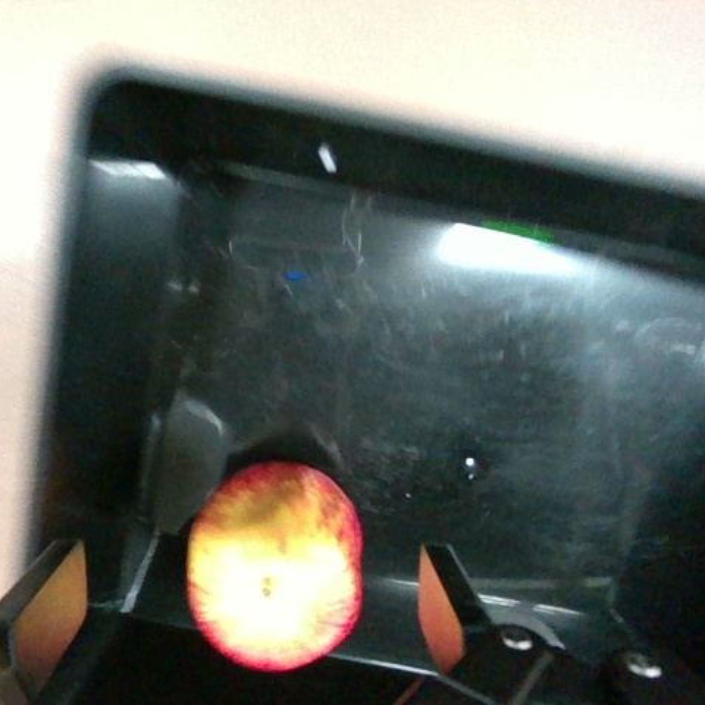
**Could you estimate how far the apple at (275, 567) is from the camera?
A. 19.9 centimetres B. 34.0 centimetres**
A

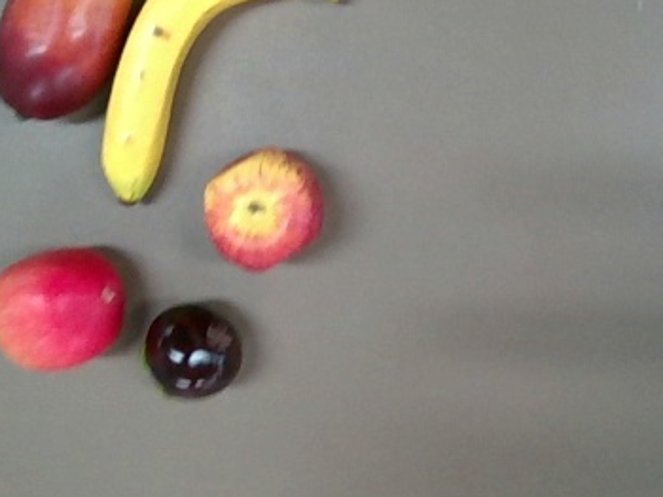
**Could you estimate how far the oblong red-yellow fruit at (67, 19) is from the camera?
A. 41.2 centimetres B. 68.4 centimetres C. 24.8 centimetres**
A

